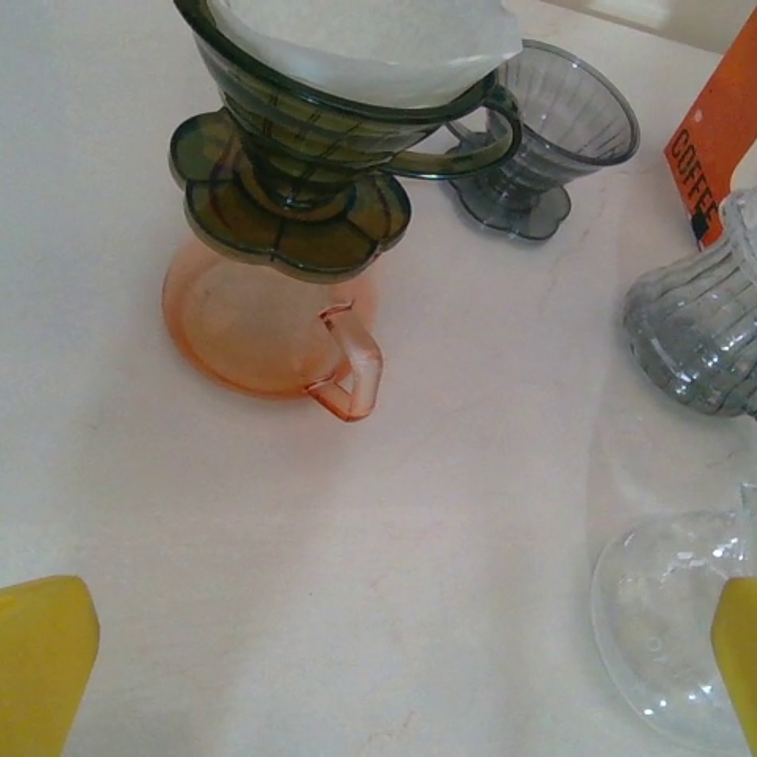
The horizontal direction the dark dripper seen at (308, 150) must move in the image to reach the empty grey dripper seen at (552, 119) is right.
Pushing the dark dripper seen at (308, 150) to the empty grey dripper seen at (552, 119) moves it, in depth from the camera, farther
